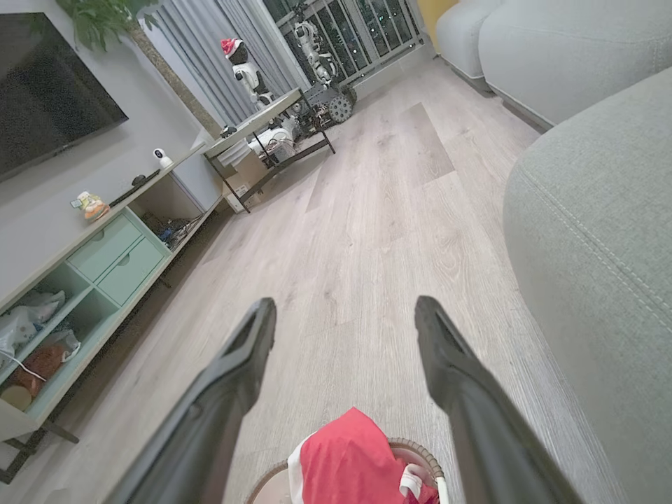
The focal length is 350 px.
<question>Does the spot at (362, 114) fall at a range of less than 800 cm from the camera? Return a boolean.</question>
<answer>true</answer>
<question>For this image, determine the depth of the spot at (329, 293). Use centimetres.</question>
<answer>approx. 111.3 cm</answer>
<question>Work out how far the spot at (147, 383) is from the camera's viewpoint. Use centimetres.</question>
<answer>approx. 132.0 cm</answer>
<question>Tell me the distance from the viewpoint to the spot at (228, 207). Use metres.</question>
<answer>approx. 2.925 m</answer>
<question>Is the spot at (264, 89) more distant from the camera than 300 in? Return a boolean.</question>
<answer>false</answer>
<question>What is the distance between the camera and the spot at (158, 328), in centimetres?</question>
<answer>approx. 168.7 cm</answer>
